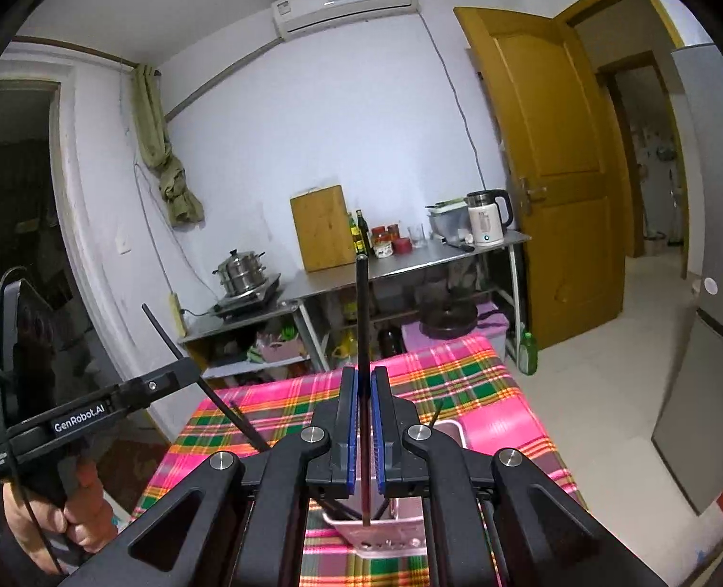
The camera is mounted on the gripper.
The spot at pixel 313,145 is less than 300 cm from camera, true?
yes
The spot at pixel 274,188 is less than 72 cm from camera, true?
no
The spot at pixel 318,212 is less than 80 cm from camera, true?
no
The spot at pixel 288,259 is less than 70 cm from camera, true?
no
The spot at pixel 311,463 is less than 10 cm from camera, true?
yes
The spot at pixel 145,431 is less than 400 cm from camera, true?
yes
